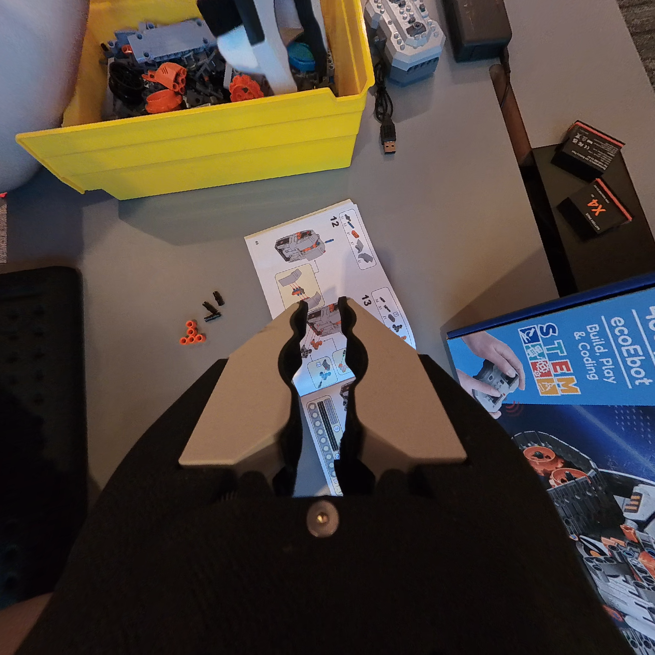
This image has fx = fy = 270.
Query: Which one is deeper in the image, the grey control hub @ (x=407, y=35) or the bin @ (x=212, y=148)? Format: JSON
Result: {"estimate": "grey control hub"}
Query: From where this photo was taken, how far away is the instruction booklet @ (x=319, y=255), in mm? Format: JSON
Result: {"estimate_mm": 297}
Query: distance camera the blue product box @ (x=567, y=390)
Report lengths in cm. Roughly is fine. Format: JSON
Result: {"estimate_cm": 18}
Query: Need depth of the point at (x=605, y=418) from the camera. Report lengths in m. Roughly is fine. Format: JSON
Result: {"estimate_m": 0.16}
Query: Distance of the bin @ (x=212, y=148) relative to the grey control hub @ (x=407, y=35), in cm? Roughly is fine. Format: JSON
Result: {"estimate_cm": 25}
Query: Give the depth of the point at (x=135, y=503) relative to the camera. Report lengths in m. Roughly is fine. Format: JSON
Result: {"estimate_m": 0.06}
